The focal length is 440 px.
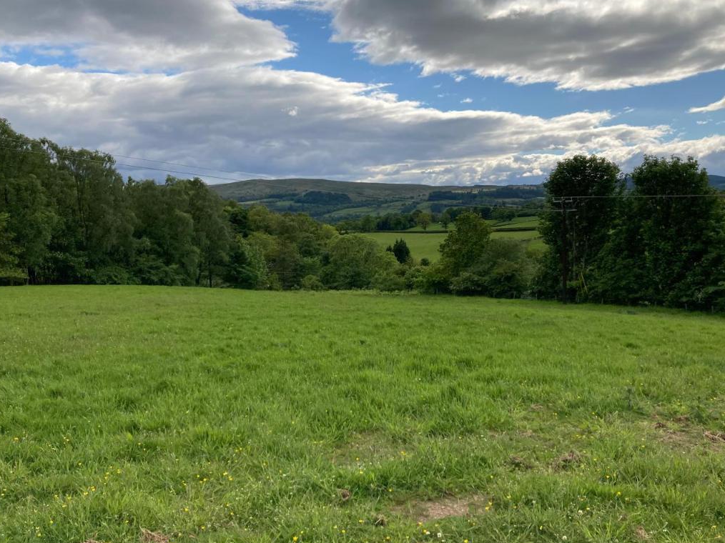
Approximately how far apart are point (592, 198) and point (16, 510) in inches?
1776

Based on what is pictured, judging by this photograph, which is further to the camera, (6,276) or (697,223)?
(6,276)

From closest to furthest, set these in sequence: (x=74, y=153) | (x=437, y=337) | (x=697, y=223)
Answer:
(x=437, y=337)
(x=697, y=223)
(x=74, y=153)

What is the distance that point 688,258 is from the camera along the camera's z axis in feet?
109

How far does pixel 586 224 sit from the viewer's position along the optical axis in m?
41.5

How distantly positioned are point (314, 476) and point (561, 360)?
25.2 ft

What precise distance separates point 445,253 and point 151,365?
4220 centimetres

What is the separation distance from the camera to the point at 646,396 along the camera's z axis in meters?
7.99

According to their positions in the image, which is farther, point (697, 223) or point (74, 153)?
point (74, 153)

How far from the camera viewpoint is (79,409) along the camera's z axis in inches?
300

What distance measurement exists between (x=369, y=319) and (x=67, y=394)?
39.1 ft

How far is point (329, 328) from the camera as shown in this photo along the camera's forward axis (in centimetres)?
1646

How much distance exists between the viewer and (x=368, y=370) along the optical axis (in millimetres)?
9708

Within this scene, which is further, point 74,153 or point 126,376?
point 74,153

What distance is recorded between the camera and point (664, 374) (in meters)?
9.37

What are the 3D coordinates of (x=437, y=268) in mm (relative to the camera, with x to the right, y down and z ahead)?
(8547, -276, 49830)

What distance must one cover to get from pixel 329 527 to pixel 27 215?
5240 centimetres

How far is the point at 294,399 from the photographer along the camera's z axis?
25.9ft

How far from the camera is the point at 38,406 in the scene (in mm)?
7730

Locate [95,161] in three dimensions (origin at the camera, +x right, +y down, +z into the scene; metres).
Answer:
(-30.73, -12.79, 53.05)

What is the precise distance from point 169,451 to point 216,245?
6312 cm

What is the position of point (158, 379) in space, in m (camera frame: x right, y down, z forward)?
(-4.09, 2.18, 9.25)

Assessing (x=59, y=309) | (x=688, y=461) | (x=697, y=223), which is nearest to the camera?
(x=688, y=461)
